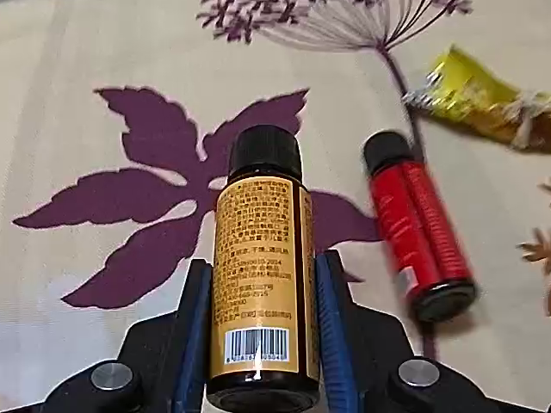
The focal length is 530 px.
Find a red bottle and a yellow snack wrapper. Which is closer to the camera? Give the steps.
Red bottle: at (435, 282), depth ≈ 14.1 cm
Yellow snack wrapper: at (459, 92), depth ≈ 21.5 cm
Depths: 14.1 < 21.5
Closer to the camera: red bottle
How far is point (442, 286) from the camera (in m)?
0.140
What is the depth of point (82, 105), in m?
0.232
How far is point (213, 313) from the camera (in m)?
0.102
